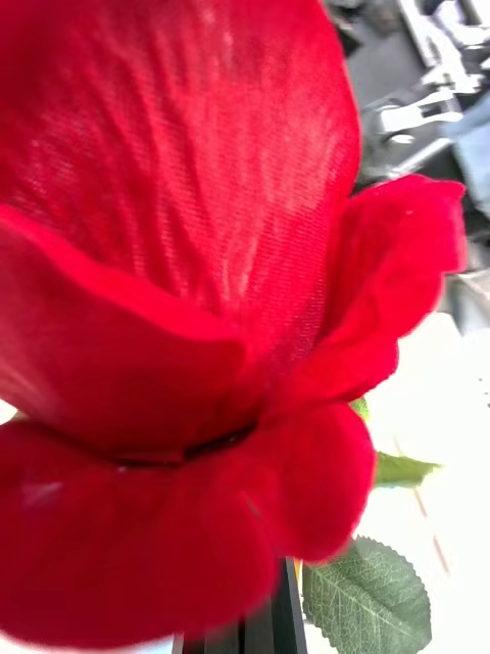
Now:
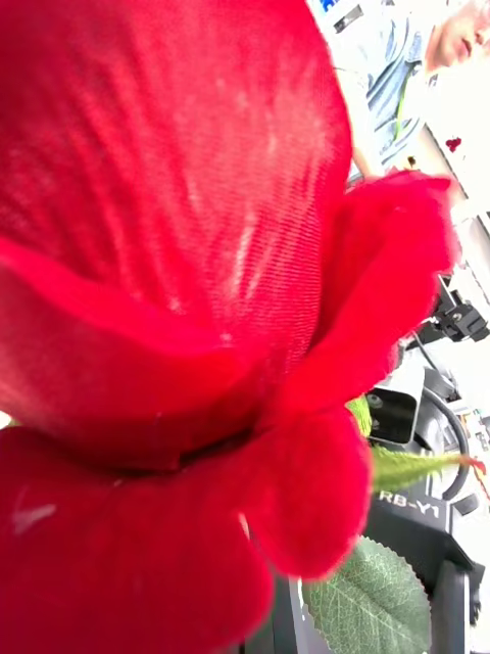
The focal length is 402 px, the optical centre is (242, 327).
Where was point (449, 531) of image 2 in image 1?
out of view
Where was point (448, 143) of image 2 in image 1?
out of view
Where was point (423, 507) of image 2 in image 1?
out of view
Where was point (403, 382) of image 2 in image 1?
out of view
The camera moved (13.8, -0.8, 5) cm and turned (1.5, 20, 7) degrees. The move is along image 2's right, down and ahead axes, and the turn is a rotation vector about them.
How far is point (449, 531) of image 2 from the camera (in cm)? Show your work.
In image 1: out of view, so can't triangulate
Depth ~ 18.6 cm
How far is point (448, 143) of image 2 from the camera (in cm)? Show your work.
In image 1: out of view, so can't triangulate
Depth ~ 398.3 cm
